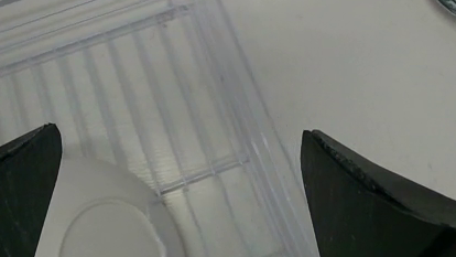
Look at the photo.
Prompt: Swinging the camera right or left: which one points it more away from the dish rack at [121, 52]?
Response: right

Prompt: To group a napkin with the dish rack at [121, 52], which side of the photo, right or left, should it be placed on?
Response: left

